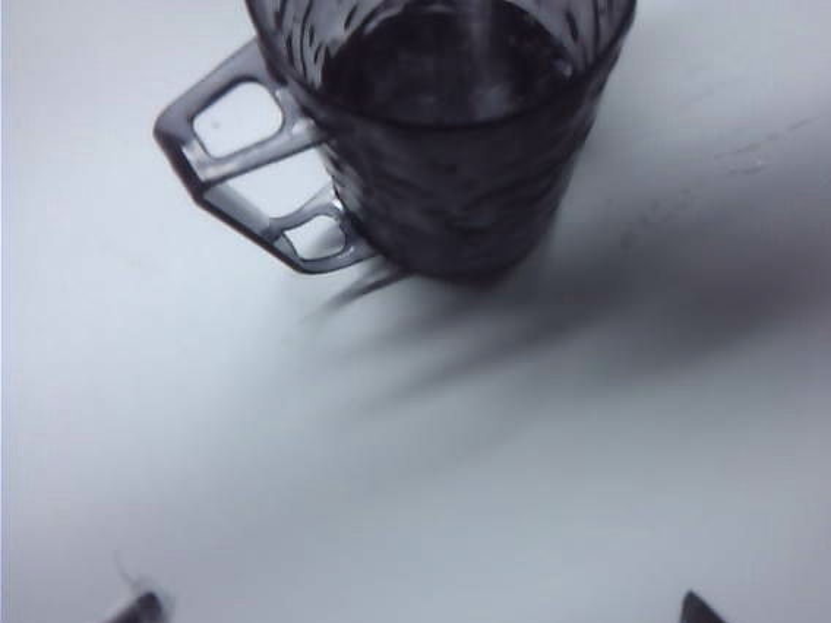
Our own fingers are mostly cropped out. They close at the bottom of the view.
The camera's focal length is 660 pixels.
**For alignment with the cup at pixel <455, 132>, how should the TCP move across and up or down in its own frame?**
You'd move 0.4 centimetres to the right and 5.6 centimetres up.

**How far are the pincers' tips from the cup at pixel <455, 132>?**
The cup at pixel <455, 132> is 8.1 centimetres away.

